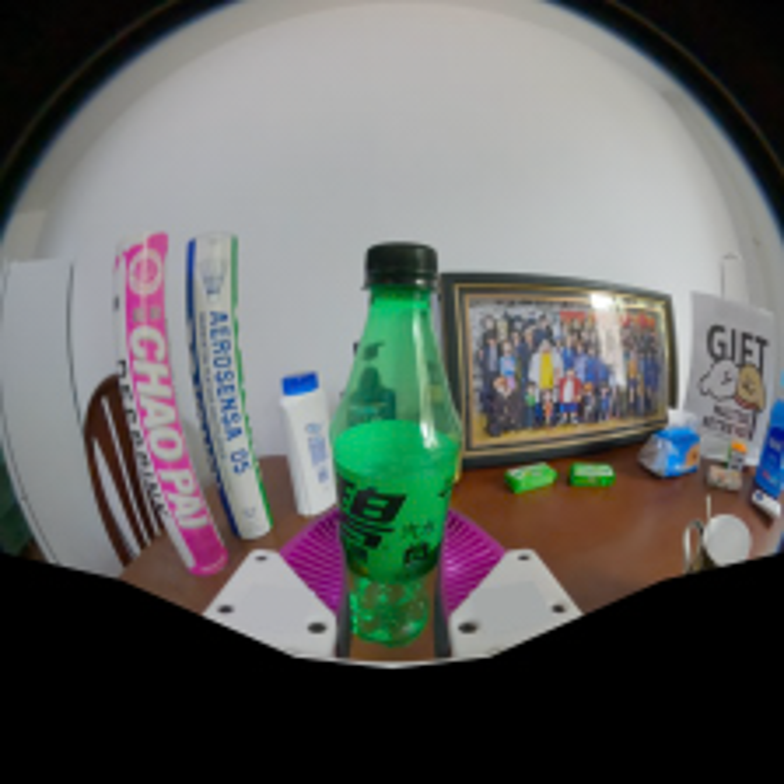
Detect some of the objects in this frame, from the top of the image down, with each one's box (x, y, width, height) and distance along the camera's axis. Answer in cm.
- pink shuttlecock tube: [116, 234, 112, 340], 24.1 cm
- framed group photo: [441, 273, 235, 196], 52.5 cm
- white bottle: [280, 371, 56, 143], 39.6 cm
- green candy packet: [504, 462, 52, 32], 44.7 cm
- green candy packet: [570, 462, 46, 24], 42.4 cm

